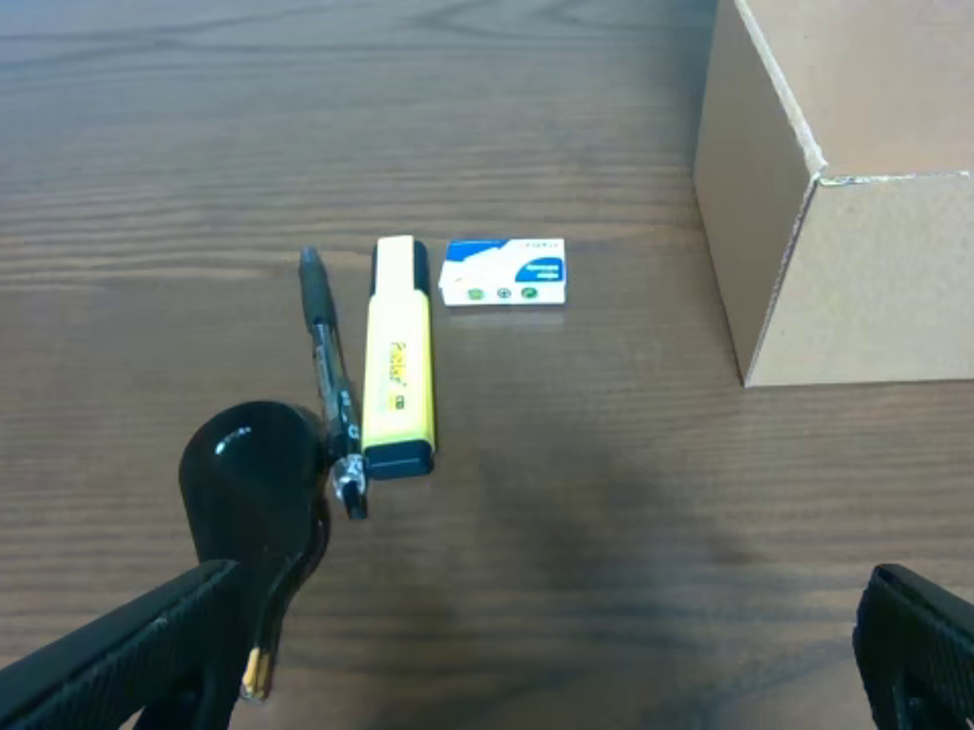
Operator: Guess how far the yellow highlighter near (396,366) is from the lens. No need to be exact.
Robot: That's 0.25 meters.
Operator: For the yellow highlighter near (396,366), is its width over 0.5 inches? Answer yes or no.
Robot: Yes
